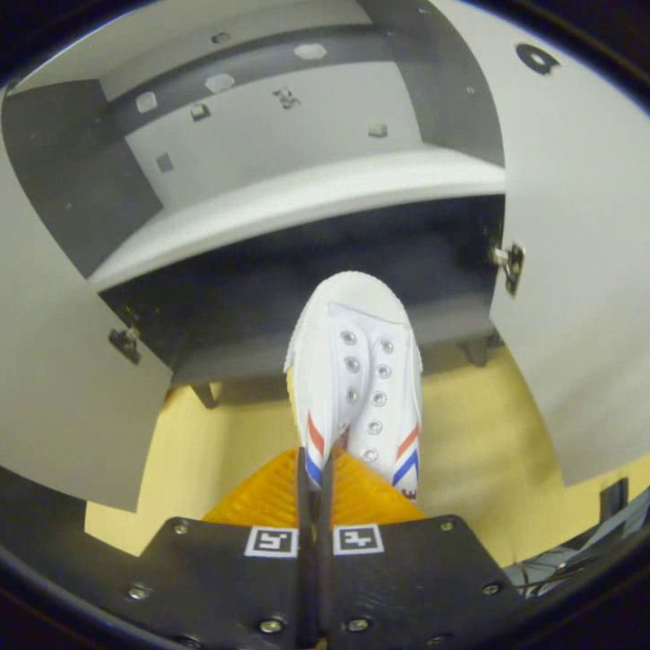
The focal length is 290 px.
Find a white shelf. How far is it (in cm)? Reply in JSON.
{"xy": [290, 204], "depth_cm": 24.5}
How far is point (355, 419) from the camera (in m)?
0.141
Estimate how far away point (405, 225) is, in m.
0.538
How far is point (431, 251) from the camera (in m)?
0.503
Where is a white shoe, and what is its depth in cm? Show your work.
Position in the image: (362, 361)
Endpoints: (288, 386), (422, 386)
Size in the image = 422 - 288 = 134 px
Real size: about 7.1 cm
Depth = focal length * real size / size in the image = 290 * 7.1 / 134 = 15.4 cm
